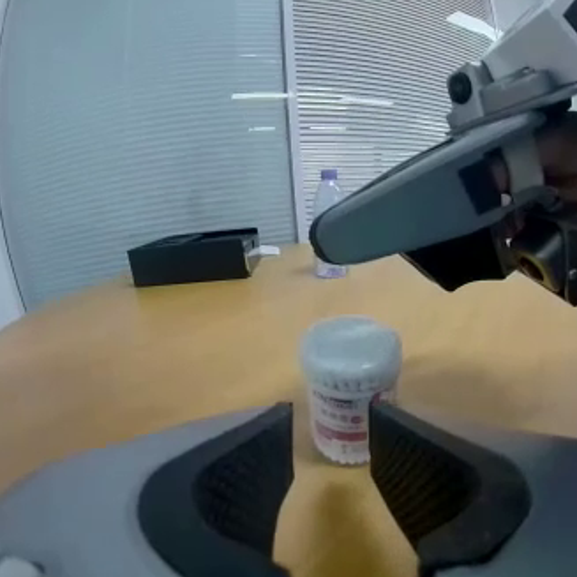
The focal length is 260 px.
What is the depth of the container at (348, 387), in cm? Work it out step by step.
Actual size ~ 4.3 cm
Opposite edges: (307, 390), (392, 390)
Apparent size = 392 - 307 = 85 px
Distance from the camera = focal length * actual size / apparent size = 260 * 4.3 / 85 = 13.2 cm
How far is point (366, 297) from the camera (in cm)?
39.6
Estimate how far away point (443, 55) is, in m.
0.941
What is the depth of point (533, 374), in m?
0.190
